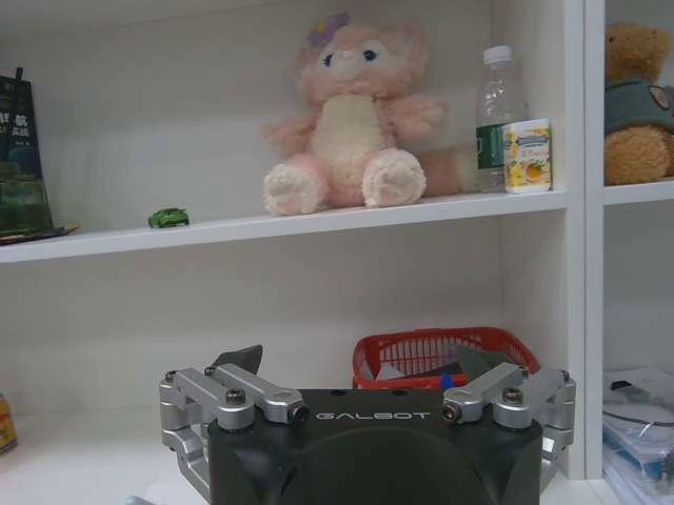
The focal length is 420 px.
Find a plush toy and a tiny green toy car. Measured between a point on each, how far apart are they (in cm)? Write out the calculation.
Plush toy: pixel (639, 107), depth ≈ 51.4 cm
Tiny green toy car: pixel (166, 218), depth ≈ 53.9 cm
Gap in the image plane ≈ 61.6 cm
Depth gap = 53.9 - 51.4 = 2.5 cm
Total distance = sqrt(gap in the image plane^2 + depth gap^2) = sqrt(61.6^2 + 2.5^2) = 61.7 cm
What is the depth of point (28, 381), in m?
0.789
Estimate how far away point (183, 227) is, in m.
0.502
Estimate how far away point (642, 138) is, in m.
0.432
